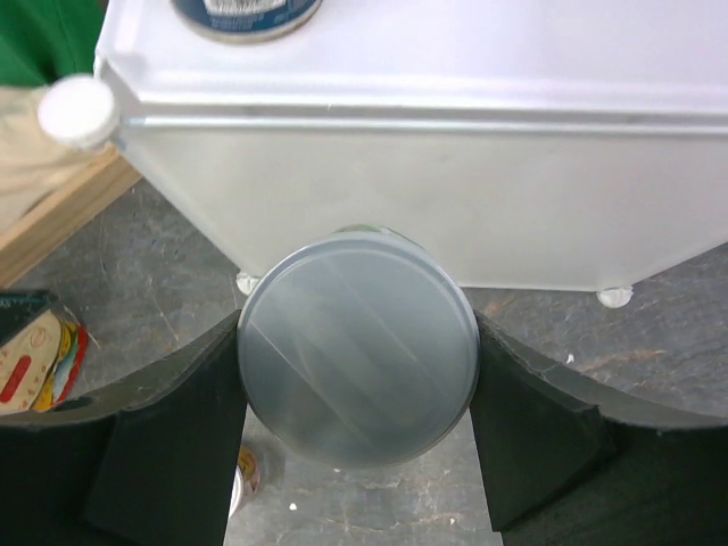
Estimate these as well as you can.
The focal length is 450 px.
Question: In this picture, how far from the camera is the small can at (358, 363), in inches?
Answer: 4.8 inches.

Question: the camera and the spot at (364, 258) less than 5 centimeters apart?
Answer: No.

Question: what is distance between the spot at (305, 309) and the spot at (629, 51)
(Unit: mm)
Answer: 206 millimeters.

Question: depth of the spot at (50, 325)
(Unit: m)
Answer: 0.458 meters.

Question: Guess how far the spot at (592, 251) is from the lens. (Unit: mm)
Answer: 368 millimeters.

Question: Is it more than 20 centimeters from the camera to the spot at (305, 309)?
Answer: No.

